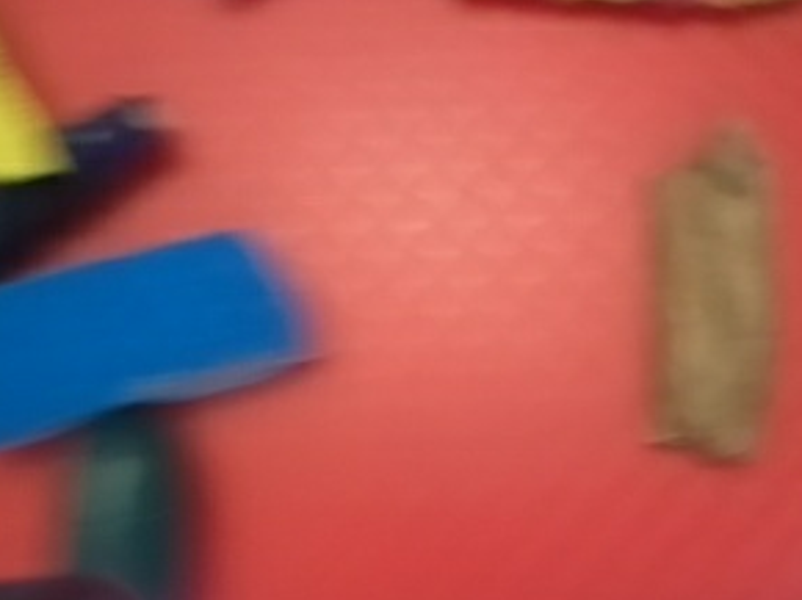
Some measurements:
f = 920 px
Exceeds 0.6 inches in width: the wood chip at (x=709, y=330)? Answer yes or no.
Yes.
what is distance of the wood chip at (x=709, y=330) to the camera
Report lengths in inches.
7
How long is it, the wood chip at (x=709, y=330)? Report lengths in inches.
3
